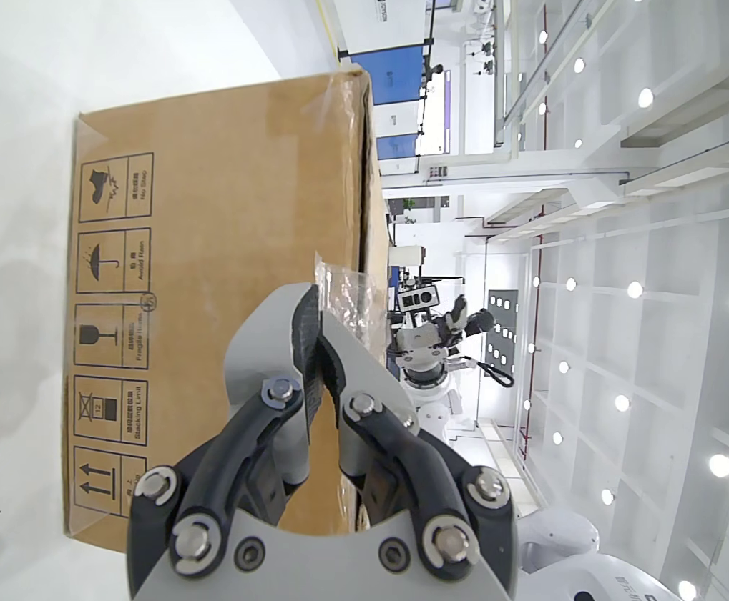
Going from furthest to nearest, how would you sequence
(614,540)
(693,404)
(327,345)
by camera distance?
(614,540)
(693,404)
(327,345)

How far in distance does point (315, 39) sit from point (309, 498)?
4062mm

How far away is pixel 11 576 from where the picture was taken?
0.407ft

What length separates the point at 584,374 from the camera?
5747 mm

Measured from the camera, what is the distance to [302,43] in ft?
9.432

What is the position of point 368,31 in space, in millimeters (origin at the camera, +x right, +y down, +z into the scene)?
(46, -3085, 3978)

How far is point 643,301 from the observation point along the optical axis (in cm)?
474.9

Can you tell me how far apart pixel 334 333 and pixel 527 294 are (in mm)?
7960

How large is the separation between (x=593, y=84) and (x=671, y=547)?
6.029 m

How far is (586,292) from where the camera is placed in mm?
5848

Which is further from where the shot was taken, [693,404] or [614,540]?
[614,540]

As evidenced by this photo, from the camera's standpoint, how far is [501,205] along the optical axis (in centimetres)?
738.6

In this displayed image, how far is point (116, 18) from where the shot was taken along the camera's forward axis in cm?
19.5

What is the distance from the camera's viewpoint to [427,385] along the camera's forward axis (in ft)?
1.694

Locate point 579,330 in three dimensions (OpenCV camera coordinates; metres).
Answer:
(3.547, 0.499, 5.996)

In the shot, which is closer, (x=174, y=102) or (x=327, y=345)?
(x=327, y=345)

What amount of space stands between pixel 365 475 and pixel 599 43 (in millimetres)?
6764

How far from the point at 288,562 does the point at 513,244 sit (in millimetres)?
8042

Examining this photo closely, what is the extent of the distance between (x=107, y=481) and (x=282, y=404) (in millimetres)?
147

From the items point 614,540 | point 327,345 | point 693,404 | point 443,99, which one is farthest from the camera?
point 443,99

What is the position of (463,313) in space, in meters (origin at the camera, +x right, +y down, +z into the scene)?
(0.122, 0.016, 0.442)

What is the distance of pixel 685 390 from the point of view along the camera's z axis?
4.082m
